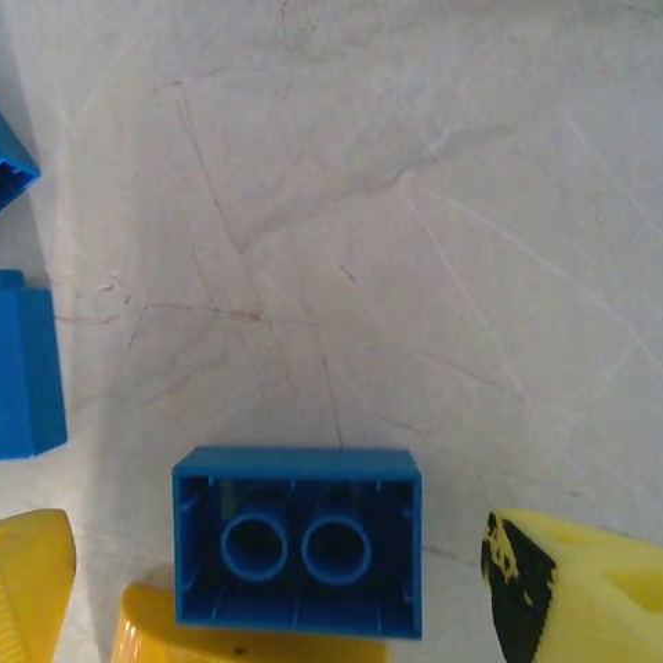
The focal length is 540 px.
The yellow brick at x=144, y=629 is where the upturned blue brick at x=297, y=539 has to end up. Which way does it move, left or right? Left
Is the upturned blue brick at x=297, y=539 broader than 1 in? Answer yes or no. Yes
